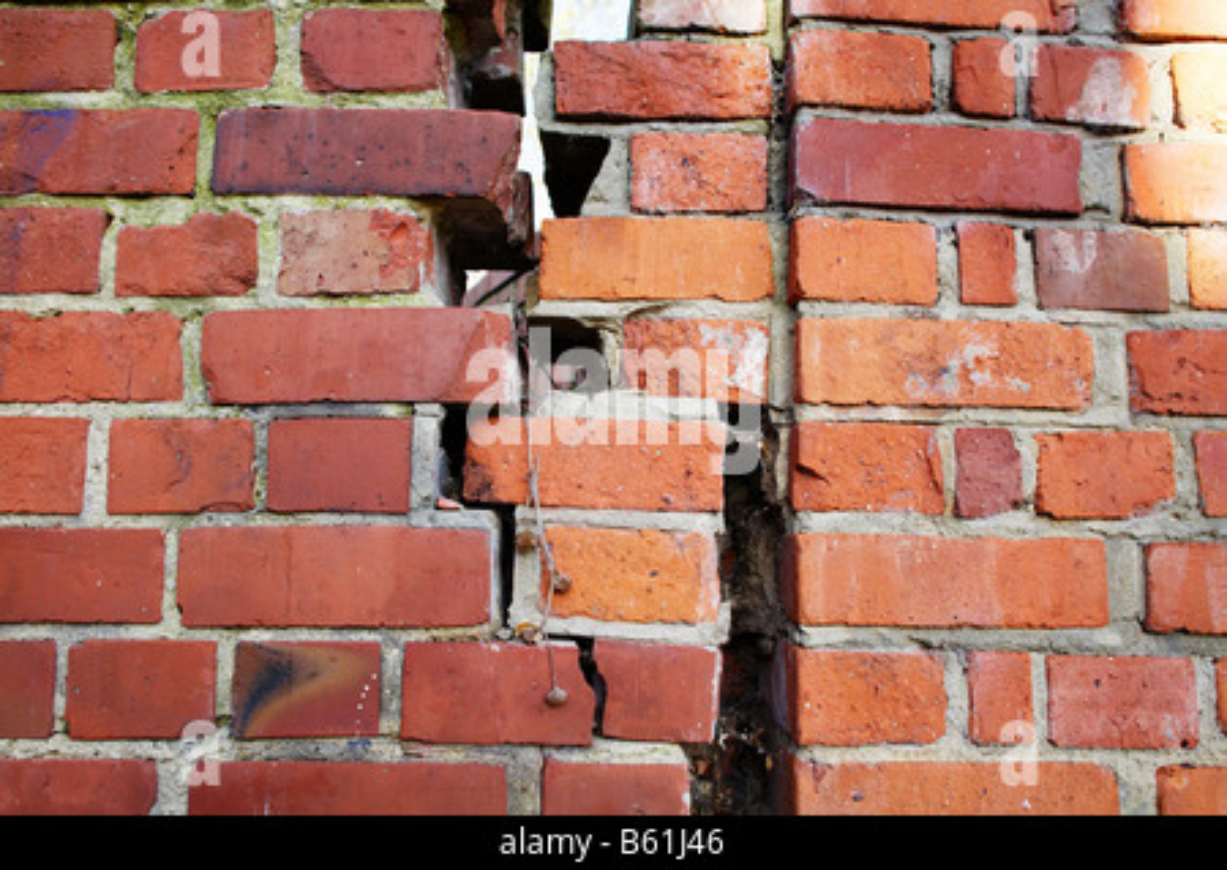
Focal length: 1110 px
the red brick at (950,789) range from camera - 744 mm
depth reading for the surface at (663,508) - 776 mm
distance camera to the surface at (942,205) - 783 mm
3D distance between the surface at (898,582) and the red brick at (950,789) - 142 mm
